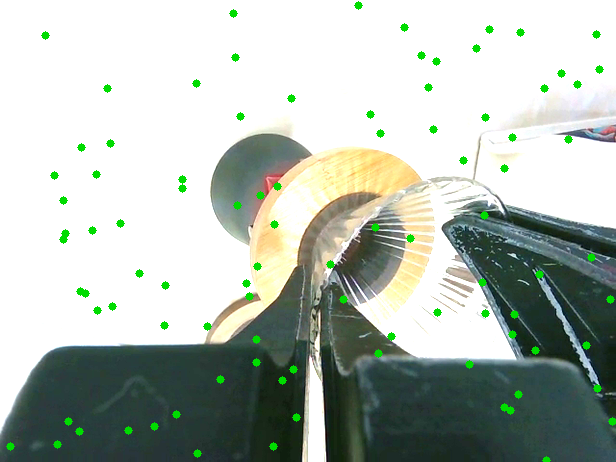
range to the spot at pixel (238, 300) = 33 cm.
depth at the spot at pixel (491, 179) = 38 cm.
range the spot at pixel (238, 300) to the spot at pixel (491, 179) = 28 cm.
